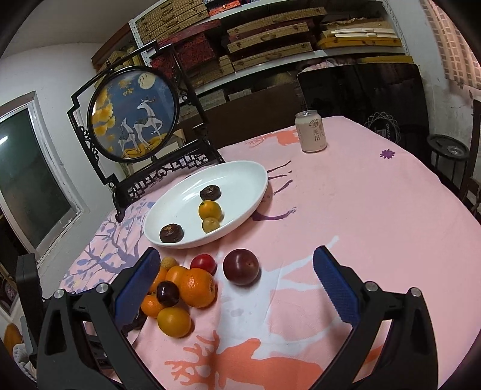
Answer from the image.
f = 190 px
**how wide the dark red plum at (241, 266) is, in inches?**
The dark red plum at (241, 266): about 1.5 inches.

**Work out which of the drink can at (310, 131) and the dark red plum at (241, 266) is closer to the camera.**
Looks like the dark red plum.

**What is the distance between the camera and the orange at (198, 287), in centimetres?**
Estimated at 17.1 centimetres.

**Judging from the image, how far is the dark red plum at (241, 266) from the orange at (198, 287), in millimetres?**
Approximately 50 millimetres.

